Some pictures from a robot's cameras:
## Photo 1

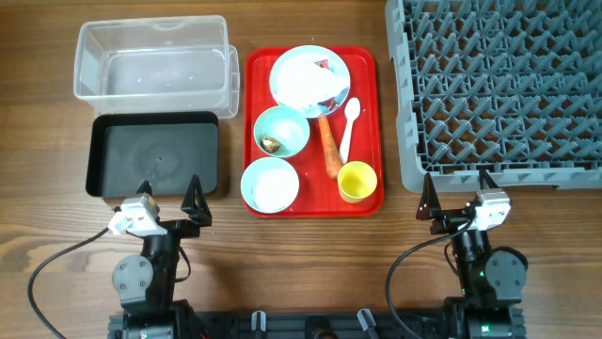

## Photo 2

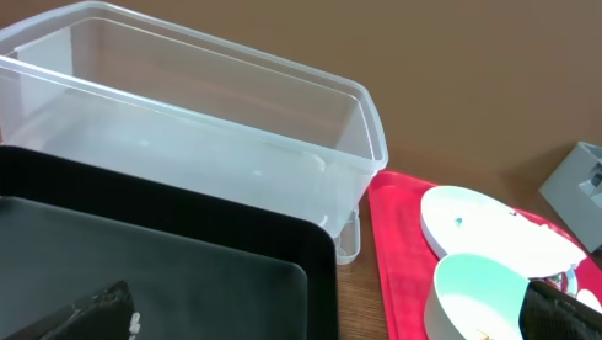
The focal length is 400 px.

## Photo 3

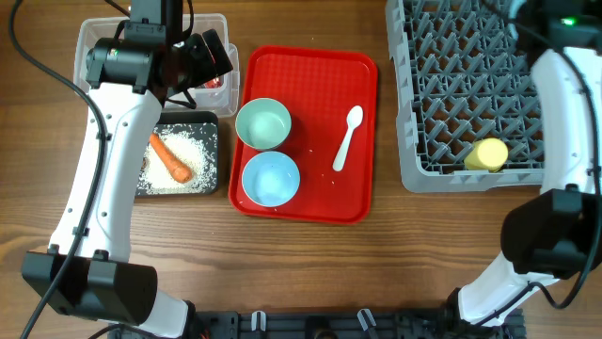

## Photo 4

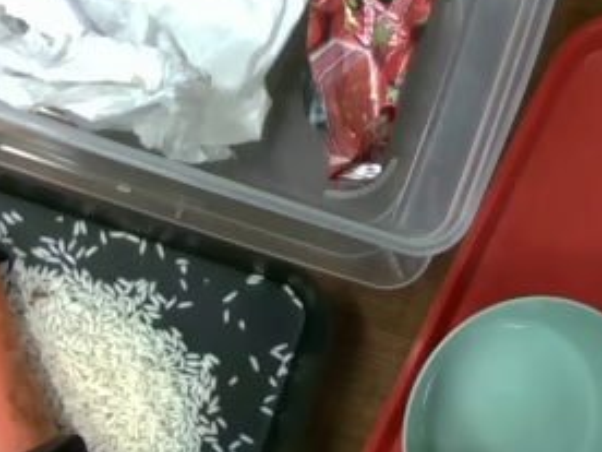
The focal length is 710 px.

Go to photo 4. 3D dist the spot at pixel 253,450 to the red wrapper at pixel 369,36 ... 20 cm
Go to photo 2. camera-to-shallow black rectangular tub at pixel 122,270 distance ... 29 cm
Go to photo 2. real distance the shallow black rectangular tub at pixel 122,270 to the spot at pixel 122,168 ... 10 cm
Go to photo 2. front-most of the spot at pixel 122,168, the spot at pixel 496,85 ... the spot at pixel 122,168
